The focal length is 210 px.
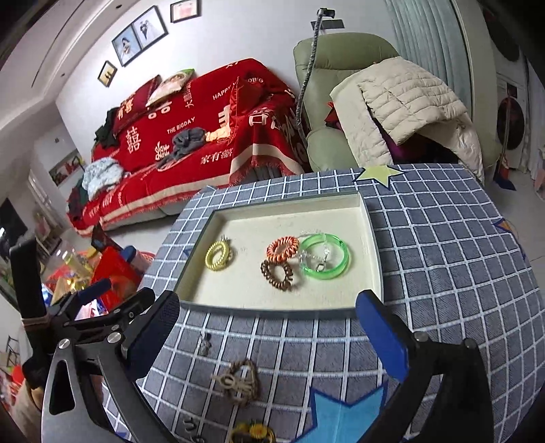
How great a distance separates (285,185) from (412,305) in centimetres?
35.5

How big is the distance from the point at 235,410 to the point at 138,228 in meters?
1.956

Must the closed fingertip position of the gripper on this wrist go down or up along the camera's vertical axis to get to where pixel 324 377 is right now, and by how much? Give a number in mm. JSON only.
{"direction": "down", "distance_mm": 120}

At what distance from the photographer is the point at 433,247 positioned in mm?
240

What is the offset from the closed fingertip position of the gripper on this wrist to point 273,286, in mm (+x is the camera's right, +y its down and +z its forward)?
(8, 36, 151)

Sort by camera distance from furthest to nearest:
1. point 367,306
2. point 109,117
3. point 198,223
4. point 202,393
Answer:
point 109,117 → point 198,223 → point 202,393 → point 367,306

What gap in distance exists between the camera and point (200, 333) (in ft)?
0.872

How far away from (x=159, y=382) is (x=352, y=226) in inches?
15.27

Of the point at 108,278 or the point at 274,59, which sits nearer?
the point at 108,278

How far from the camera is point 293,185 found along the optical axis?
453mm

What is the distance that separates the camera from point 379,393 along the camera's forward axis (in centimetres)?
14.6

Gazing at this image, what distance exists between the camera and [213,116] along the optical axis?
138.4cm

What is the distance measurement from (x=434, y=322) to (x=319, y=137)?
0.743 metres

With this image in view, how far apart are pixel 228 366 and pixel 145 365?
7.47 inches

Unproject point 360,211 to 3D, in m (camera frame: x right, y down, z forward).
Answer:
(0.164, -0.038, 0.340)

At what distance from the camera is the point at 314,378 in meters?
0.184

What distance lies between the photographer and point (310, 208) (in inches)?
14.64

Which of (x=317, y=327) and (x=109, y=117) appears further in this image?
(x=109, y=117)

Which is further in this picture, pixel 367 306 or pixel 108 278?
pixel 108 278

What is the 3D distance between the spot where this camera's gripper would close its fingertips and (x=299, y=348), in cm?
13.5

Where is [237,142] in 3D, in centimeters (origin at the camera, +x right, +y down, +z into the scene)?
(-13.7, -41.9, 90.8)

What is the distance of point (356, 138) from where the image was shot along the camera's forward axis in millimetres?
599

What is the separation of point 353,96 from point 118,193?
5.775 feet

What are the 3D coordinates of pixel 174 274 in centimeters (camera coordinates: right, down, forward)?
(-17.6, 8.0, 36.8)

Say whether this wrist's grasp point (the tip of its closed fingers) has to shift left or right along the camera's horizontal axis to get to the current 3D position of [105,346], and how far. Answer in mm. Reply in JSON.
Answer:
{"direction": "left", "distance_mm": 66}

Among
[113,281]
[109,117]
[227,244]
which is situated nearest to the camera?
[227,244]

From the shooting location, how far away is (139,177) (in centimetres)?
139.6
